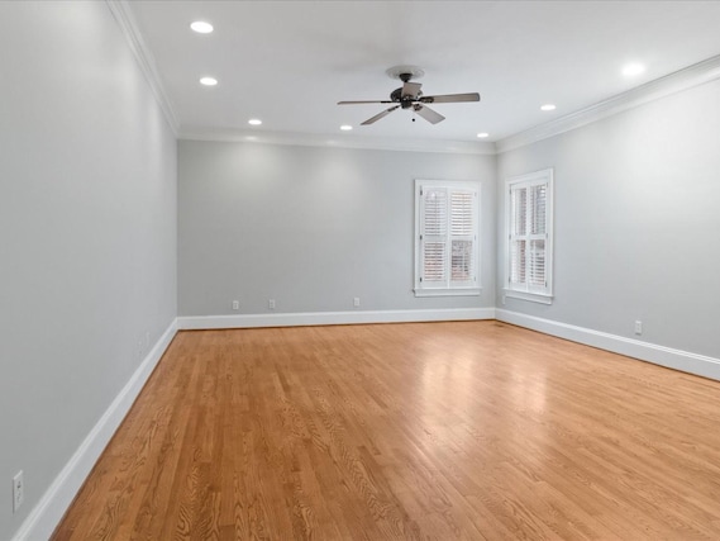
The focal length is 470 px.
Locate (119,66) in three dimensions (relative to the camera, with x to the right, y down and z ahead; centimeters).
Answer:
(-161, -137, 314)

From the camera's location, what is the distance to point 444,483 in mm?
2298

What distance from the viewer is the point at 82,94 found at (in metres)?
2.36

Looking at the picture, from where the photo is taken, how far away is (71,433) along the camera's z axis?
7.05 feet

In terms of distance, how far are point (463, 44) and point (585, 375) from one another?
3.09 meters

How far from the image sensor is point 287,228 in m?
6.89

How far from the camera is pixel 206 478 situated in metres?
2.32

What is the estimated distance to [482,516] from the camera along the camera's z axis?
202cm

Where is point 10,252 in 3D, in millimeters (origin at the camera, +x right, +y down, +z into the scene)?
(-1160, -59, 1549)

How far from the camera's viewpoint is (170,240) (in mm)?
5815

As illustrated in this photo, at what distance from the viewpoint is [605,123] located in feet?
17.8

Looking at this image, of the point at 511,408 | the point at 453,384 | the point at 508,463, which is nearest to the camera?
the point at 508,463

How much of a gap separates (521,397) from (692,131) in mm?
3023

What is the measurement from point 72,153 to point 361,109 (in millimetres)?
3863

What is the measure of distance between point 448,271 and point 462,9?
15.3ft

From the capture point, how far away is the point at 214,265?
21.8 feet

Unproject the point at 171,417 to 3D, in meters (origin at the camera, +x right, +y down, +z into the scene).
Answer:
(-1.28, 1.00, 3.19)

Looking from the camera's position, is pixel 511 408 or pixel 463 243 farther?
pixel 463 243

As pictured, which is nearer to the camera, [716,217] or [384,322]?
[716,217]

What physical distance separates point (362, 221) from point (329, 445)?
15.7 ft

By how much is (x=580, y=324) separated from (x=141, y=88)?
5396 mm

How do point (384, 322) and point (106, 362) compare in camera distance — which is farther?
point (384, 322)

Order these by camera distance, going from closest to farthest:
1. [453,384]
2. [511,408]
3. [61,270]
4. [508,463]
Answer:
[61,270] < [508,463] < [511,408] < [453,384]
